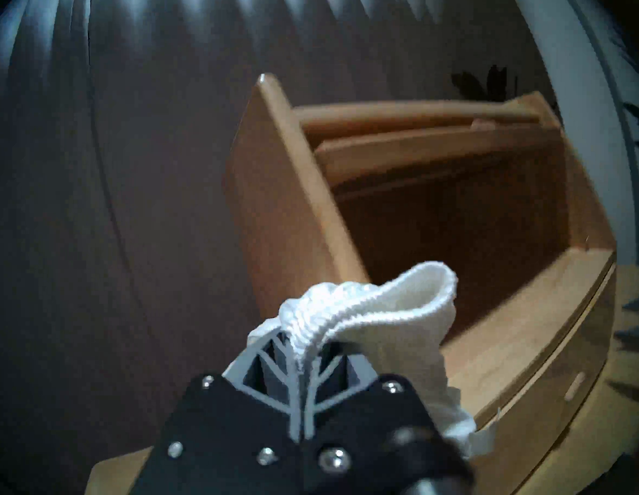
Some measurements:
| nearer item, point column 316, row 8 vs point column 366, row 155 | point column 366, row 155 |
| point column 509, row 74 camera depth (centimeters) | 123 |
| point column 226, row 130 distance from viewpoint (centimeters) | 96 |
| measured depth of point column 374, row 28 (centimeters) | 127 |
| camera proximity point column 383, row 83 vs point column 524, row 408 | point column 524, row 408 |
| point column 374, row 28 distance from point column 524, row 408 (centimeters) | 169 |
